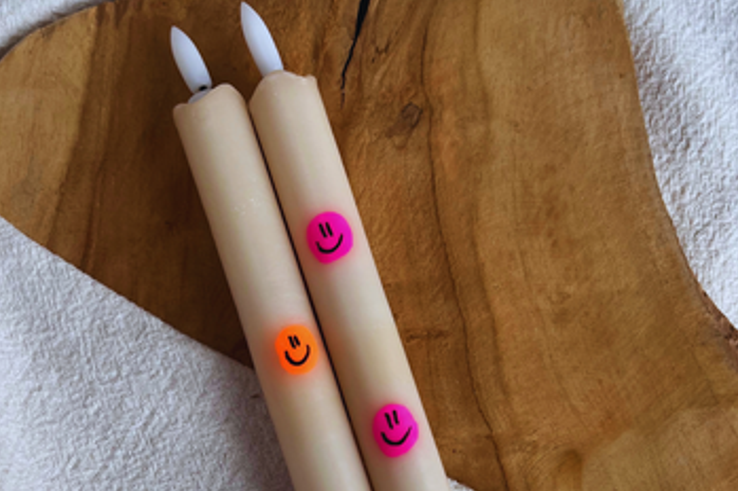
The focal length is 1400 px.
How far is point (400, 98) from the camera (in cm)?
47.0
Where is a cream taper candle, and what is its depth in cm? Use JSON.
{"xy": [318, 443], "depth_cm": 41.9}
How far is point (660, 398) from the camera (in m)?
0.44
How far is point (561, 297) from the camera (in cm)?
45.6
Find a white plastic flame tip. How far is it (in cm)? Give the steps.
Pixel: (259, 41)
Edge pixels: (244, 3), (271, 73)
Apparent span = sqrt((271 - 244)^2 + (73 - 3)^2) = 75 px
Actual span: about 2.3 cm
Depth = focal length * actual span / apparent span = 1400 * 2.3 / 75 = 42.9 cm
